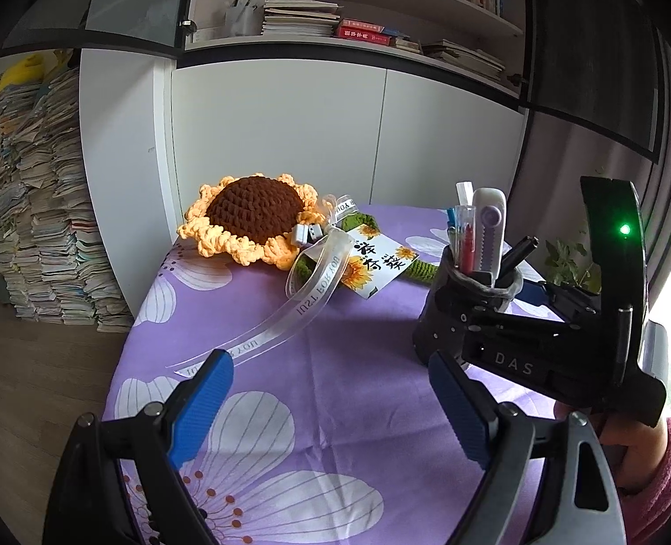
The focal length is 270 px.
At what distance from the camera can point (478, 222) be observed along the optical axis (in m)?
0.161

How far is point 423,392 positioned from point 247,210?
0.268 meters

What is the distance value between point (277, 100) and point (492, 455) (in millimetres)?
679

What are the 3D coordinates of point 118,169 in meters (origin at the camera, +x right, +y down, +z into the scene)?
(-0.514, -0.249, 0.461)

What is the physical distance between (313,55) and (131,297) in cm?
84.0

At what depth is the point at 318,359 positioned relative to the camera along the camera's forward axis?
0.222 metres

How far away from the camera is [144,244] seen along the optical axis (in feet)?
1.931

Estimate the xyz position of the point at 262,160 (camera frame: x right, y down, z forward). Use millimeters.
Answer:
(-179, -274, 612)

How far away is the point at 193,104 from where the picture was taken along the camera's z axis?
48.3cm

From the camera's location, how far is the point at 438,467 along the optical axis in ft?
0.479

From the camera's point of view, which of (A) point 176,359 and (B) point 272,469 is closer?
(B) point 272,469

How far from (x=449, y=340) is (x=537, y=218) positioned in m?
0.857

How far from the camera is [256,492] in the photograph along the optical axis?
125 mm

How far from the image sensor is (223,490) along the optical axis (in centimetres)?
12.1

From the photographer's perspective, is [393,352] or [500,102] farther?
[500,102]

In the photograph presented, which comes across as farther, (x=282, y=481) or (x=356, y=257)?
(x=356, y=257)

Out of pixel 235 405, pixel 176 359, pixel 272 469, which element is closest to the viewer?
pixel 272 469

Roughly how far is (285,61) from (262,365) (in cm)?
61.9

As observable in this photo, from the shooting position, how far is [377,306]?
28.4 centimetres

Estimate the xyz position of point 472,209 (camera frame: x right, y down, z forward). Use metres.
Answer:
(0.091, -0.042, 0.162)

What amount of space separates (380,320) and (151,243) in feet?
2.073

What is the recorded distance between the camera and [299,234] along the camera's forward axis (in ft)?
0.991

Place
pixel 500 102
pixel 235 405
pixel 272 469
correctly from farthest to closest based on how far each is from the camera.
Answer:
pixel 500 102, pixel 235 405, pixel 272 469
